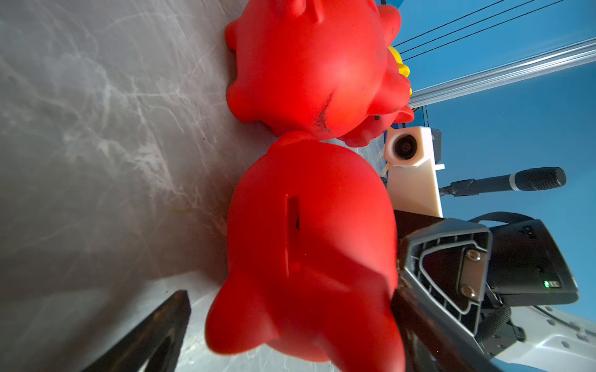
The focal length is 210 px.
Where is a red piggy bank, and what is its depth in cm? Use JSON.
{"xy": [303, 298], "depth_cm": 8.3}
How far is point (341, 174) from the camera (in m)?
0.091
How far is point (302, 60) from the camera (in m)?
0.113
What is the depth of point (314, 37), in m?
0.108
